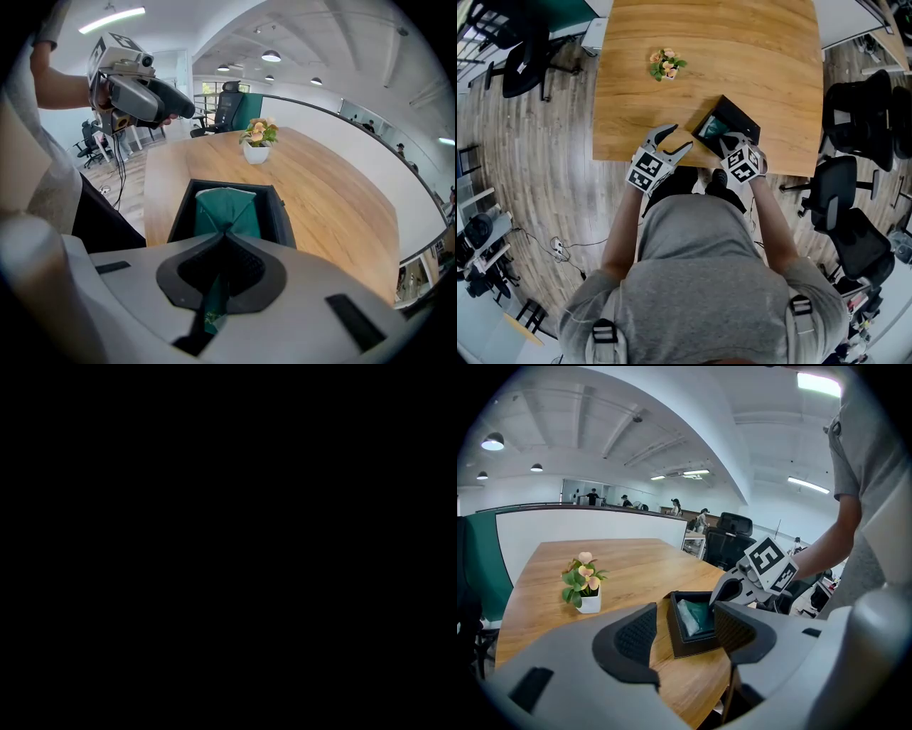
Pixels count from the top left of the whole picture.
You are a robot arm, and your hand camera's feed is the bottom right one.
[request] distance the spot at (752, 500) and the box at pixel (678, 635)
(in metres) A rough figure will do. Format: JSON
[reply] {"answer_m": 4.72}
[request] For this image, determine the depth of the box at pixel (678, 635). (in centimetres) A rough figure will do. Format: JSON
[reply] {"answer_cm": 16}
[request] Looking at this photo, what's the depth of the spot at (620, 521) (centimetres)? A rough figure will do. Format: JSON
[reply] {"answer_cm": 79}
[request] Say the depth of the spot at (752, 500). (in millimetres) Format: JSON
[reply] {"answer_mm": 3514}
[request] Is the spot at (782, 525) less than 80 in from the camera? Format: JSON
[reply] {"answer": false}
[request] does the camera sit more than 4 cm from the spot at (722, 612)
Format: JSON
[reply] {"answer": true}
